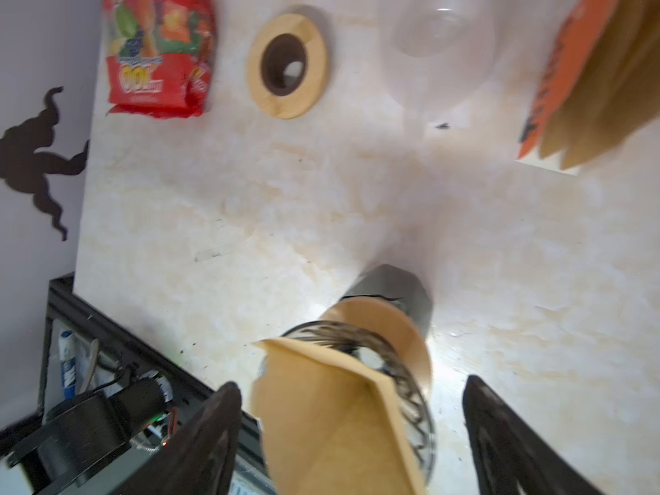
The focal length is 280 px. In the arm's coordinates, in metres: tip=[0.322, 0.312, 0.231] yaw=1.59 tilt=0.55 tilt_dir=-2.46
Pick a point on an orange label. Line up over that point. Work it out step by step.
Orange label: pixel (580, 33)
Spot straight below the gripper: (418, 277)
Offset right in the image ≈ 0.113 m
Offset up in the image ≈ 0.174 m
Image right, in the arm's axes = (cos(yaw), sin(yaw)) = (cos(1.59), sin(1.59)) = (-0.019, 1.000)
Image up, in the arm's axes = (-sin(yaw), cos(yaw)) = (-1.000, -0.019)
Move = offset right * image right + offset up * image up = 0.113 * (-0.019, 1.000) + 0.174 * (-1.000, -0.019) = (-0.176, 0.110) m
New position = tip + move = (0.322, 0.312) + (-0.176, 0.110) = (0.146, 0.422) m
Length of the move = sqrt((-0.176)^2 + 0.110^2) = 0.208 m
Already lined up (within 0.02 m)? 0.208 >= 0.02, so no
